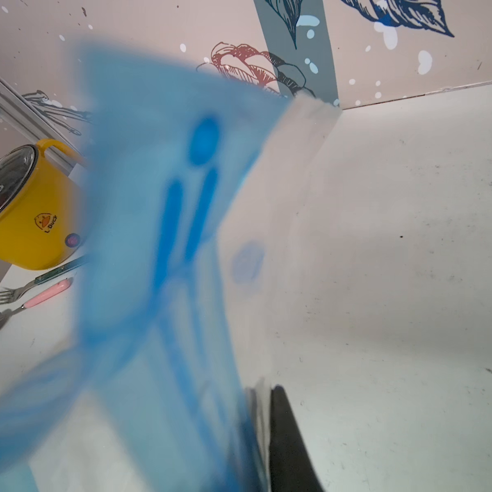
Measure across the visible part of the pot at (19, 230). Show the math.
True size ≈ 18.0 cm
Edge pixels: (3, 260), (37, 142)
Apparent size = √((37 − 3)² + (260 − 142)²) = 123 px
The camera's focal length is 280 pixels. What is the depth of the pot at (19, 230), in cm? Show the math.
Distance from the camera = focal length × true size ÷ apparent size = 280 × 18.0 ÷ 123 = 41.0 cm
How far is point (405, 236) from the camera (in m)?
0.283
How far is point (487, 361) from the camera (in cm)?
21.3
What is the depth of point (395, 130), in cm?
35.3
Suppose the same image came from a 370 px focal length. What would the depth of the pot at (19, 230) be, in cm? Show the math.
Distance from the camera = focal length × true size ÷ apparent size = 370 × 18.0 ÷ 123 = 54.1 cm
